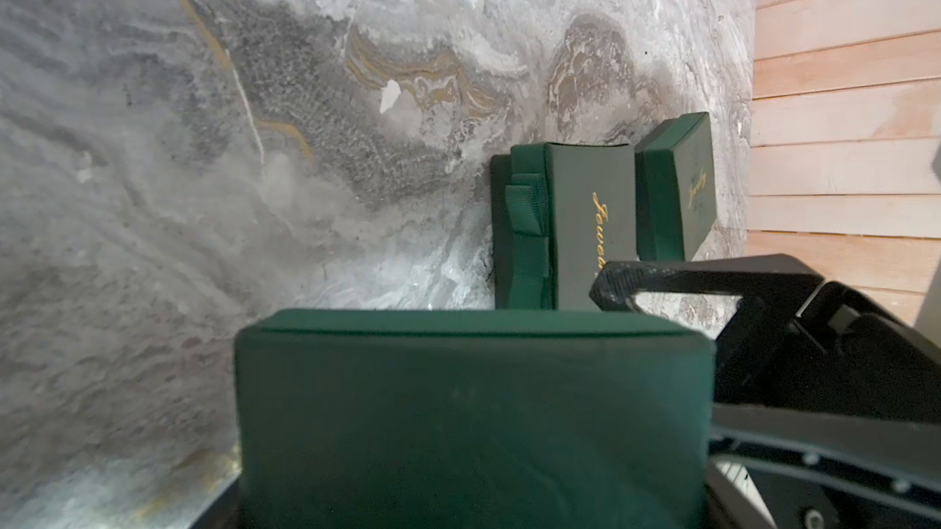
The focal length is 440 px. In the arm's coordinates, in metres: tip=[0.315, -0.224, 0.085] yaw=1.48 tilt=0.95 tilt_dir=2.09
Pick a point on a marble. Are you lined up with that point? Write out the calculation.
Marble: pixel (219, 28)
Where the gripper would land if it went straight down: (479, 455)
Offset right in the image ~ -0.030 m
Offset up in the image ~ 0.095 m
Image right, in the arm's axes = (cos(yaw), sin(yaw)) = (cos(1.48), sin(1.48)) = (0.091, 0.996)
Image up, in the arm's axes = (-sin(yaw), cos(yaw)) = (-0.996, 0.091)
Move = offset right * image right + offset up * image up = -0.030 * (0.091, 0.996) + 0.095 * (-0.996, 0.091) = (-0.097, -0.021) m
New position = tip + move = (0.315, -0.224) + (-0.097, -0.021) = (0.218, -0.245) m
Distance to move = sqrt((-0.097)**2 + (-0.021)**2) = 0.099 m
Lined up (within 0.02 m)? 0.099 >= 0.02, so no
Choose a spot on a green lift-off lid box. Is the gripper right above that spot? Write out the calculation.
Green lift-off lid box: pixel (675, 185)
Where the gripper would land if it went straight down: (479, 455)
Offset right in the image ~ 0.226 m
Offset up in the image ~ 0.065 m
Image right, in the arm's axes = (cos(yaw), sin(yaw)) = (cos(1.48), sin(1.48)) = (0.091, 0.996)
Image up, in the arm's axes = (-sin(yaw), cos(yaw)) = (-0.996, 0.091)
Move = offset right * image right + offset up * image up = 0.226 * (0.091, 0.996) + 0.065 * (-0.996, 0.091) = (-0.044, 0.231) m
New position = tip + move = (0.315, -0.224) + (-0.044, 0.231) = (0.271, 0.007) m
Distance to move = sqrt((-0.044)**2 + 0.231**2) = 0.235 m
Lined up (within 0.02 m)? 0.235 >= 0.02, so no
